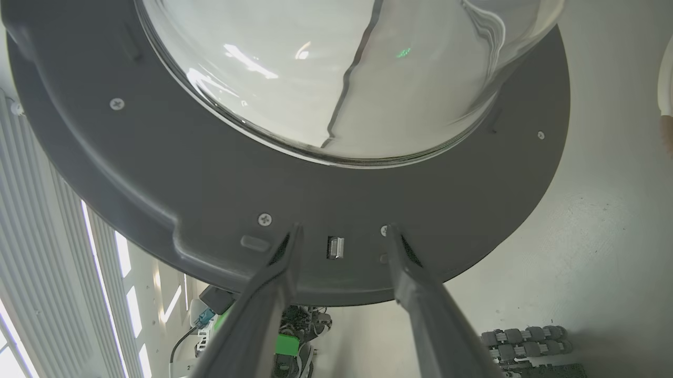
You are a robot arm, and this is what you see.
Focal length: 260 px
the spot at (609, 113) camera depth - 406 mm
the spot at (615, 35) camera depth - 397 mm
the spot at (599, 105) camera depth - 423 mm
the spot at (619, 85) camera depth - 391 mm
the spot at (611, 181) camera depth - 397 mm
